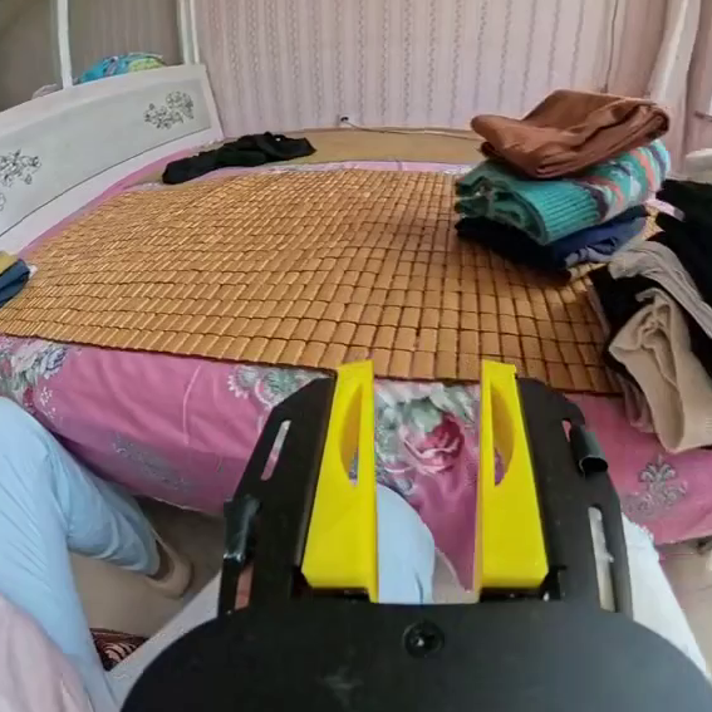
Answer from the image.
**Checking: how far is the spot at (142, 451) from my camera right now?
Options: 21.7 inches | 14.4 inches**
14.4 inches

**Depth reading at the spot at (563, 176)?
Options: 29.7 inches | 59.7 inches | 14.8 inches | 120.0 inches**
14.8 inches

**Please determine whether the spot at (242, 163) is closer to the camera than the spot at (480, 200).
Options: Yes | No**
No

